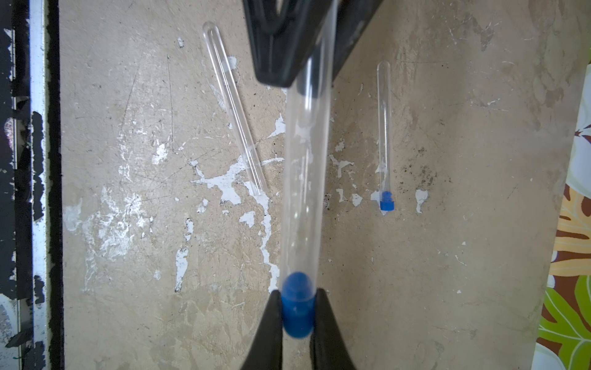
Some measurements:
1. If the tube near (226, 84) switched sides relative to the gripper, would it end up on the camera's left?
no
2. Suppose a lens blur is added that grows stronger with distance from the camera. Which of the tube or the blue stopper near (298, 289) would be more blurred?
the tube
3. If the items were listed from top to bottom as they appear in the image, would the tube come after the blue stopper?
no
